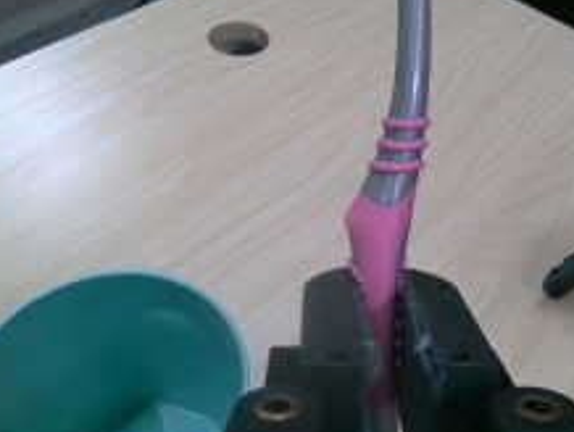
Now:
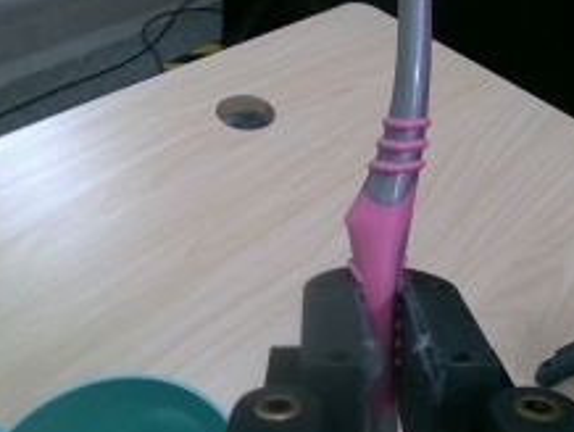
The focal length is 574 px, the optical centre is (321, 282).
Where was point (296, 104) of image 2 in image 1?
[290, 28]
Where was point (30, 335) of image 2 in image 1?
[28, 262]
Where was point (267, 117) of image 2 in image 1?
[260, 43]
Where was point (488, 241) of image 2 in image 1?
[493, 156]
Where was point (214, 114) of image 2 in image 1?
[206, 42]
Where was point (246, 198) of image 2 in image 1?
[242, 123]
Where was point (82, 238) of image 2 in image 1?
[77, 166]
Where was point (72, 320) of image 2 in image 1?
[70, 245]
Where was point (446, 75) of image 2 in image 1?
out of view
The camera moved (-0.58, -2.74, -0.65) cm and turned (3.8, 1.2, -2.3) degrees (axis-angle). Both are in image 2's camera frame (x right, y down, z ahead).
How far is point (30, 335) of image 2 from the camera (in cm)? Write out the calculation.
Match in image 1: (28, 262)
Lens distortion: small
With the camera's turn undone = (28, 262) rotated by (-3.8, -1.2, 2.3) degrees = (13, 288)
Shift in y = 288 - 335 = -47 px
Pixels from centre = 288 - 282 = 6 px
Depth = (focal length * move down - pixels from centre * move ahead) / shift = (574 * (-2.74) - 6 * (-0.65)) / (-47) = (-1572.76 - (-3.9)) / (-47) = -1568.86 / (-47) = 33.4 cm
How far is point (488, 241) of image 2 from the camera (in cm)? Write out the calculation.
Match in image 1: (493, 156)
Lens distortion: small
With the camera's turn undone = (493, 156) rotated by (-3.8, -1.2, 2.3) degrees = (482, 203)
Shift in y = 203 - 241 = -38 px
Pixels from centre = 203 - 282 = -79 px
Depth = (focal length * move down - pixels from centre * move ahead) / shift = (574 * (-2.74) - (-79) * (-0.65)) / (-38) = (-1572.76 - 51.35) / (-38) = -1624.11 / (-38) = 42.7 cm
